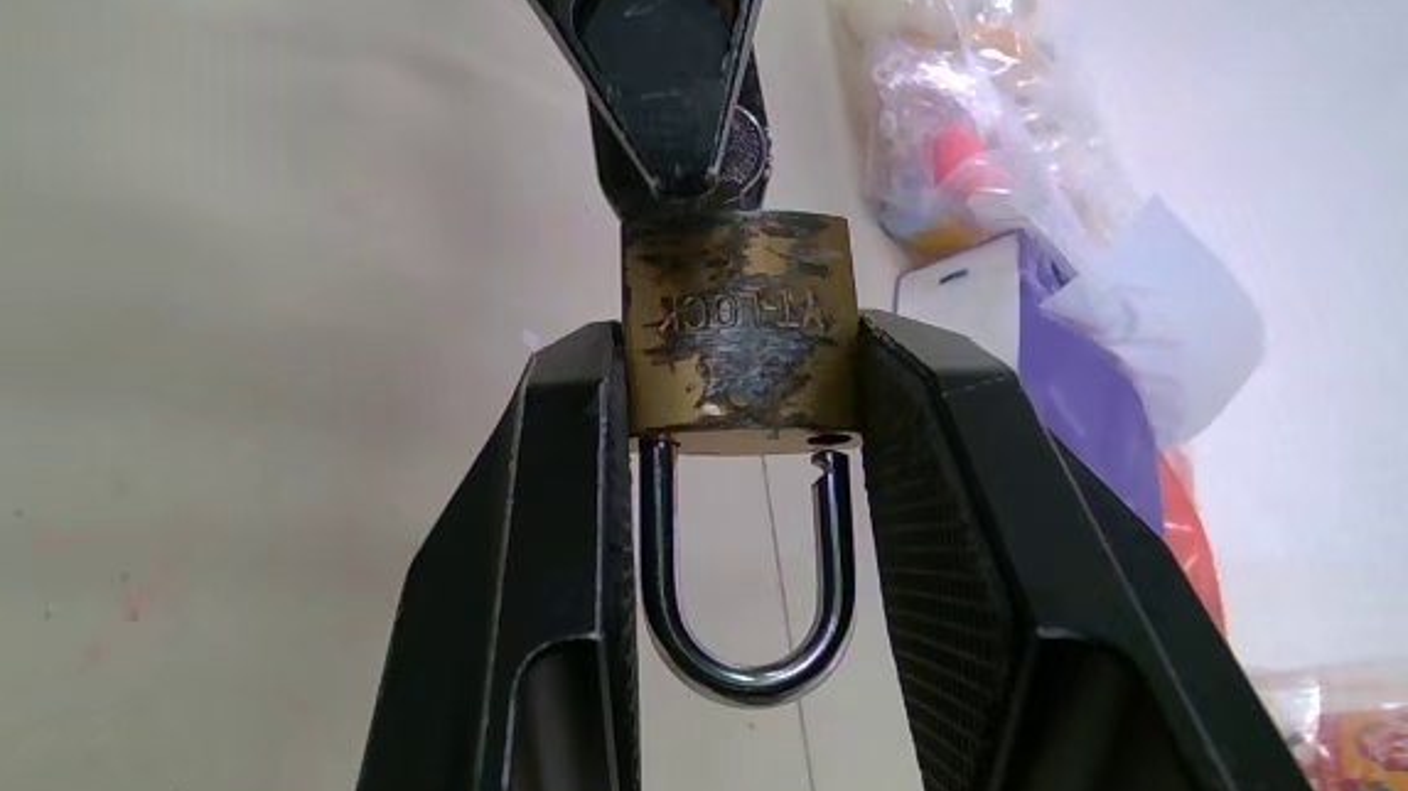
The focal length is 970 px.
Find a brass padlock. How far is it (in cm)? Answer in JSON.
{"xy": [738, 300], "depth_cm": 9.7}
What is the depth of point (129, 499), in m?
0.16
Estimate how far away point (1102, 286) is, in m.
0.39
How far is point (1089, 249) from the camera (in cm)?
42.2
